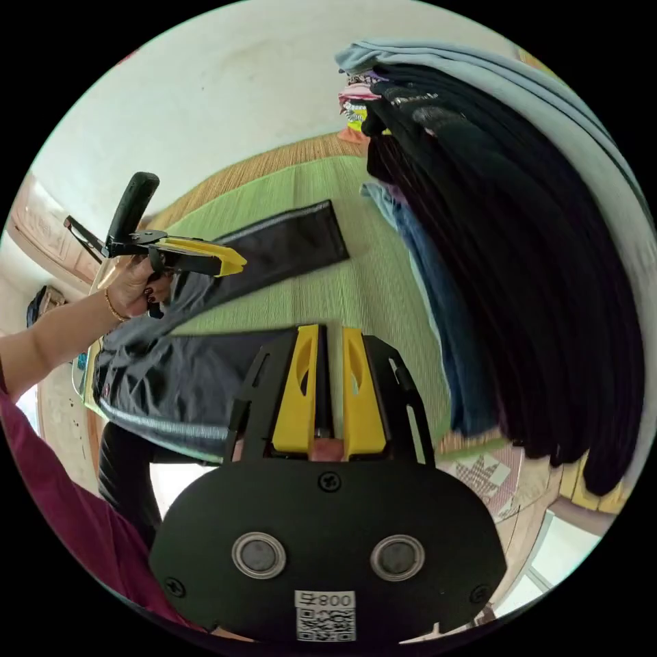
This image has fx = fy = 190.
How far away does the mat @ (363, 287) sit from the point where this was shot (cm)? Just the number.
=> 28.6
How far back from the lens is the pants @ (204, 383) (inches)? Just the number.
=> 11.0
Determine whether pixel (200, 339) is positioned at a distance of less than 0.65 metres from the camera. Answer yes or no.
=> Yes
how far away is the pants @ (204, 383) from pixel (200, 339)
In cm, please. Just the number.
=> 8.5
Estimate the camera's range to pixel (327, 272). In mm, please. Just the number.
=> 306
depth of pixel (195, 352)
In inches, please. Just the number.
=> 12.0
